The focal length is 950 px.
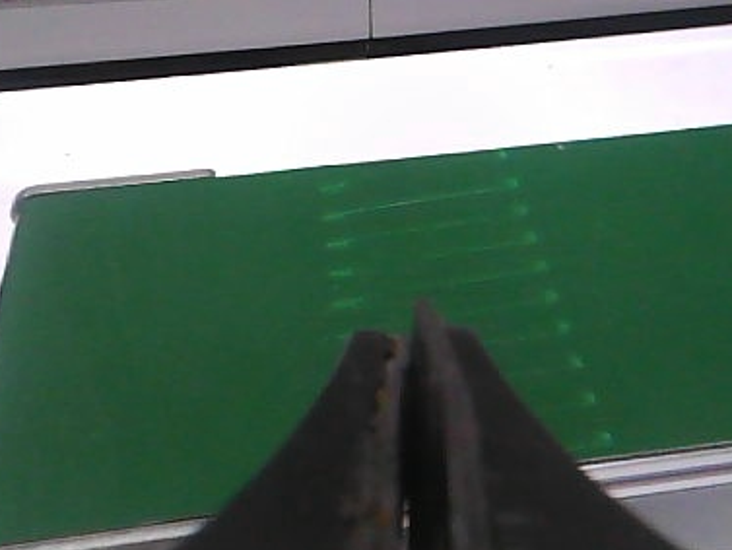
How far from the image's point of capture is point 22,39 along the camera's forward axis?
21.00 inches

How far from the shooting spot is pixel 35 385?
329 millimetres

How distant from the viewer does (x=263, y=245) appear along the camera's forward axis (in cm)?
36.9

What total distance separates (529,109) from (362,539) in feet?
1.570

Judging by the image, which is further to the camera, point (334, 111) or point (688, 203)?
point (334, 111)

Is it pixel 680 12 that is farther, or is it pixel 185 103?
pixel 680 12

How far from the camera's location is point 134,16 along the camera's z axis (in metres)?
0.529

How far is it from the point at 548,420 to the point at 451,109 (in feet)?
0.842

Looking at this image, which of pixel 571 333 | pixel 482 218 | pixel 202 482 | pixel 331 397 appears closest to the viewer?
pixel 331 397

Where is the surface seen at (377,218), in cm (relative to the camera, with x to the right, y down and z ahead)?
(0.5, -2.2, 37.7)

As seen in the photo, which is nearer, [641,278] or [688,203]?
[641,278]

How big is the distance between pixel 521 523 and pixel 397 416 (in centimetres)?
2.2

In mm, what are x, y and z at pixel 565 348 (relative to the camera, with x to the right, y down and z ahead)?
(69, 25, 331)

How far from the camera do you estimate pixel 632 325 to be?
337 millimetres

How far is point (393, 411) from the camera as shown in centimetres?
9.2

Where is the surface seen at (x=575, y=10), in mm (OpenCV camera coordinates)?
(127, -160, 564)

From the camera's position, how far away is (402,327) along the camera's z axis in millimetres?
340

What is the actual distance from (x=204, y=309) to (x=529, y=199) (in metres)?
0.134

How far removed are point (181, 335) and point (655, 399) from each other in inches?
6.38

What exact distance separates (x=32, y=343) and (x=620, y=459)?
0.658ft

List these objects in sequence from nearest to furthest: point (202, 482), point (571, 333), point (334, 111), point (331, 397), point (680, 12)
point (331, 397) < point (202, 482) < point (571, 333) < point (334, 111) < point (680, 12)

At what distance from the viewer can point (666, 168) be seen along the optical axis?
39.0 centimetres

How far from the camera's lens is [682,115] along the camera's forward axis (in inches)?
20.46
